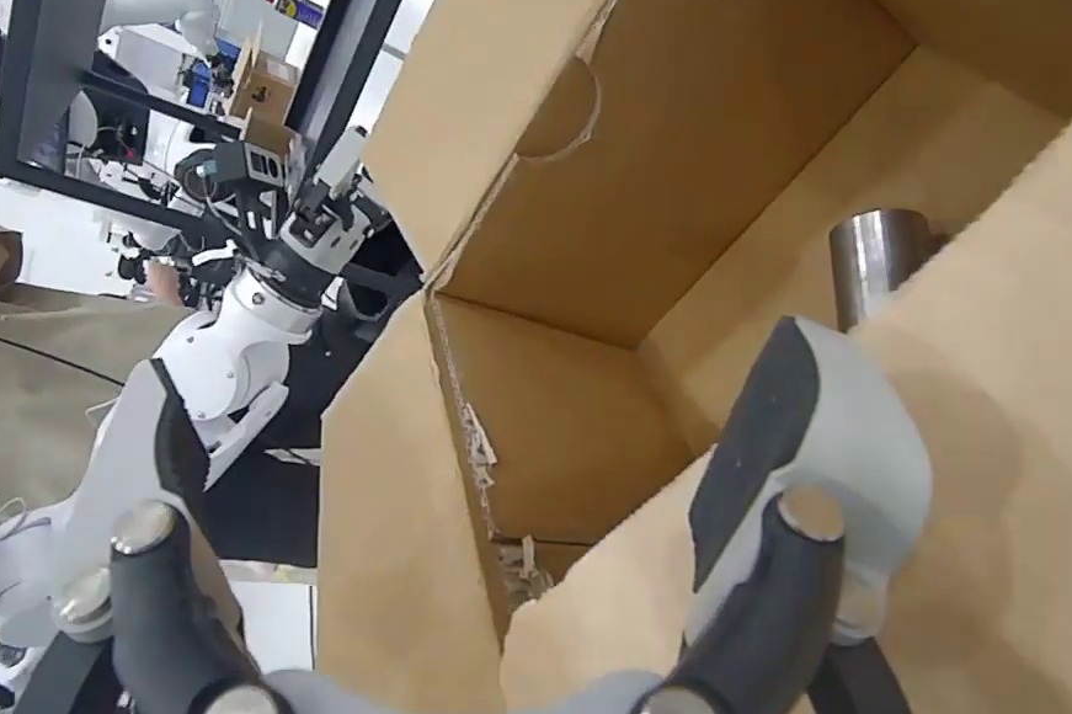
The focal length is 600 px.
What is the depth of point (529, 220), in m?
0.29
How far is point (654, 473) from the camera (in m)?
0.31
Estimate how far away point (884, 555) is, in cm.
7.6
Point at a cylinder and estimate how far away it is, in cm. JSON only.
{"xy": [878, 249], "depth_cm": 23.2}
